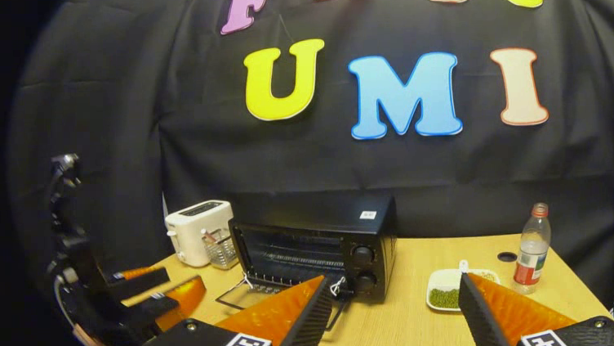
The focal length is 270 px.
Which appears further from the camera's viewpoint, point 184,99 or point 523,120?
point 184,99

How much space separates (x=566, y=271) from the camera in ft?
1.089

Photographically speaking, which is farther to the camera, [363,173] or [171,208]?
[171,208]

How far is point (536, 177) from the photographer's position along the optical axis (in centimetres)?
55.0

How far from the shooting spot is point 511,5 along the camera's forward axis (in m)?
0.500

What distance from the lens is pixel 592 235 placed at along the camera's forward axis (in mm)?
427

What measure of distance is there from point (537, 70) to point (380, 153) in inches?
23.47

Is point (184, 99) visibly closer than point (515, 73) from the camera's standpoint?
No

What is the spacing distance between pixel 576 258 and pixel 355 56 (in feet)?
3.513

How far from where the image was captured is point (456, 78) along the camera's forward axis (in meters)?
0.631

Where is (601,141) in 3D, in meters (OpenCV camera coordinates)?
(0.890, -0.119, 0.415)

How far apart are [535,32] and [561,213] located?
2.288 ft

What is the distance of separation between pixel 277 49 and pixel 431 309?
99.1 centimetres

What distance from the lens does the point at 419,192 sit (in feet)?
2.380

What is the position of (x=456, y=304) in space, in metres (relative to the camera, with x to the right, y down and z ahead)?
(0.247, 0.279, 0.363)

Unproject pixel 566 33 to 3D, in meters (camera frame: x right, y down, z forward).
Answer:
(0.795, -0.557, 0.421)

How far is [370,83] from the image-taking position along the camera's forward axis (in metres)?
0.748

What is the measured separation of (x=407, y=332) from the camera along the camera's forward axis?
0.347m

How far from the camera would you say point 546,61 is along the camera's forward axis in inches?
19.06

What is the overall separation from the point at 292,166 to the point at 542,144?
32.16 inches

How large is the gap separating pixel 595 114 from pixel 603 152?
5.95 inches
